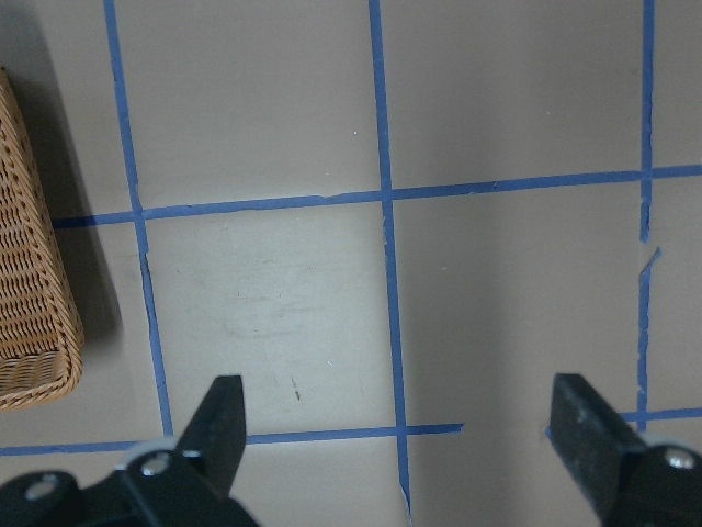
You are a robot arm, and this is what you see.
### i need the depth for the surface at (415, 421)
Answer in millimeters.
~517 millimeters

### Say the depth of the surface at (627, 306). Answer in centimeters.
~49.1 centimeters

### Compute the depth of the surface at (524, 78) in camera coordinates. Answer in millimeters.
~459 millimeters

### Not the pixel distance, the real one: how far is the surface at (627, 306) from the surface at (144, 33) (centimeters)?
~51.6 centimeters

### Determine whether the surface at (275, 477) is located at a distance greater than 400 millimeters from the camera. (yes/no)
Yes

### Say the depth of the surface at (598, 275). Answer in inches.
~19.2 inches

